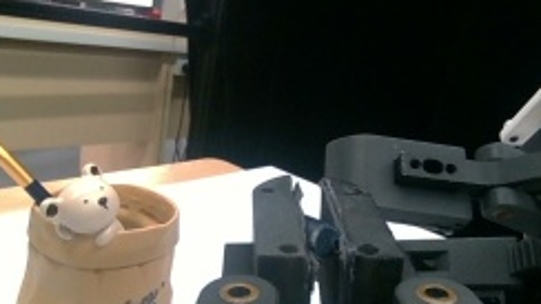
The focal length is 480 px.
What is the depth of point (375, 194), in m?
0.131
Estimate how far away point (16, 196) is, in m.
0.478
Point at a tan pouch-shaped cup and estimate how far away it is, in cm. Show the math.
Location: (94, 296)
Opposite edges: (26, 265), (170, 281)
Size in the image = √((170 - 26)² + (281 - 265)²) = 145 px
Actual size ≈ 7.4 cm
Distance = focal length · actual size / size in the image = 480 · 7.4 / 145 = 24.5 cm
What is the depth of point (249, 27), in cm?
140.6
